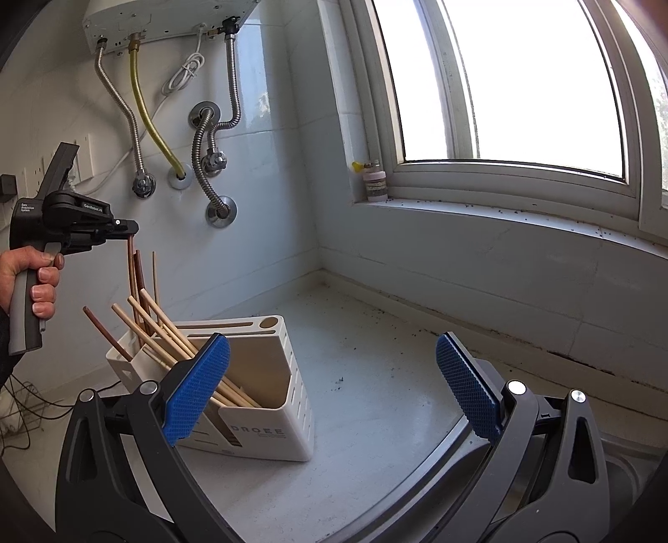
> Is point <441, 413> or the small jar seen at <374, 180> the nearer one?
point <441, 413>
> Is point <435, 417> or point <265, 49> the nearer one?
point <435, 417>
> Is point <284, 292> or point <415, 80> the nearer one?
point <415, 80>
> Along the viewing direction, how far away is point <164, 277>? No need to be exact.
435 millimeters
> What depth would a depth sensor at the camera report for point <310, 57>? No need to be exact.
416 millimeters
> Can you estimate how far the small jar seen at <374, 180> is from point <415, 80>? No need to be exact.
223 millimeters
